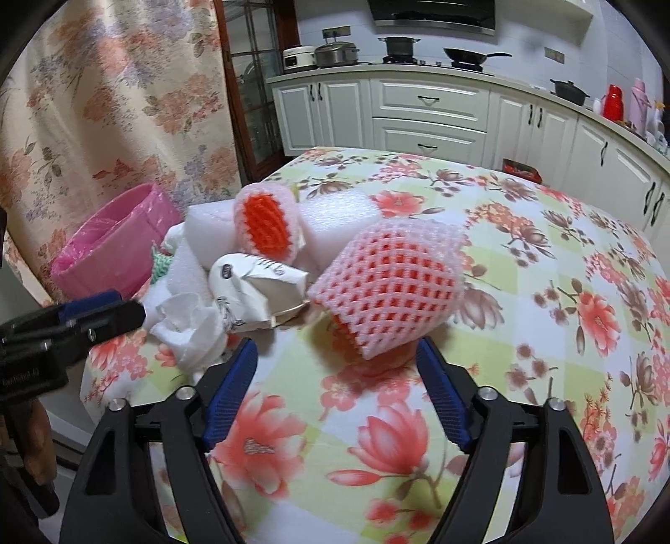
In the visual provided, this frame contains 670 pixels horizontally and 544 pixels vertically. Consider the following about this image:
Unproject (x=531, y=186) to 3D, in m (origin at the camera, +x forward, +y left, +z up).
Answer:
(0.347, -0.352, 0.163)

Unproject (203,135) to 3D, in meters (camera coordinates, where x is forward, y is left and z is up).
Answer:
(0.527, 0.342, 0.363)

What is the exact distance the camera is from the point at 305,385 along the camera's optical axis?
175 mm

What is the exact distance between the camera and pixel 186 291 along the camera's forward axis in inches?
7.51

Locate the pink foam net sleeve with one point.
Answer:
[390, 285]

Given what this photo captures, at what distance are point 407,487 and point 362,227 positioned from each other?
8.05 inches

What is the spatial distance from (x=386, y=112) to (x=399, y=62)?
0.418 meters

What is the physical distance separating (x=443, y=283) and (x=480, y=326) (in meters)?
0.071

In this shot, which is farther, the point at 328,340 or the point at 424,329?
the point at 328,340

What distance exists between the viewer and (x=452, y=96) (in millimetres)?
1123

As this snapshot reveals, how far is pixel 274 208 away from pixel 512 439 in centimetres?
22.2

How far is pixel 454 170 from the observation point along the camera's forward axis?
1.287 ft

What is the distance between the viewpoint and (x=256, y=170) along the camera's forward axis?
1.885 metres

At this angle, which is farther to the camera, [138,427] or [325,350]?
[325,350]

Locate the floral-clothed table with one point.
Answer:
(545, 293)

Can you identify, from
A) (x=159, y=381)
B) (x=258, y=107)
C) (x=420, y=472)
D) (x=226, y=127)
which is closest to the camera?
(x=420, y=472)

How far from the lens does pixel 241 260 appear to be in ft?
0.661

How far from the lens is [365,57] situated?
56.67 inches

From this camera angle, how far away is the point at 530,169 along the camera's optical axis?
1131mm
